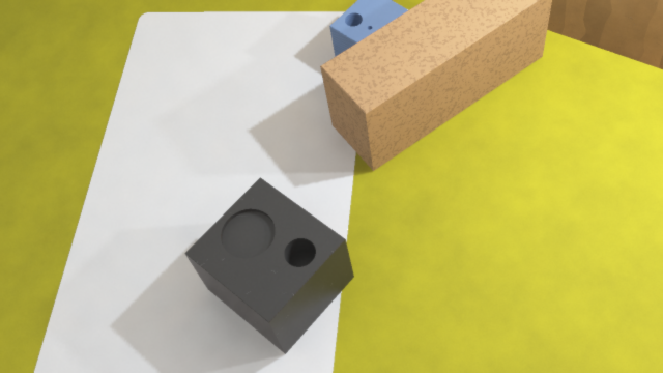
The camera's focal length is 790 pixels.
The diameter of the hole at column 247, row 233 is 1.8 inches.
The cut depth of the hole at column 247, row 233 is 0.2 inches.
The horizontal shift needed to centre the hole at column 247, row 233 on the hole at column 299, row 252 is 1.9 inches.
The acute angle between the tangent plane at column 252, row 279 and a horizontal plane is 0 deg.
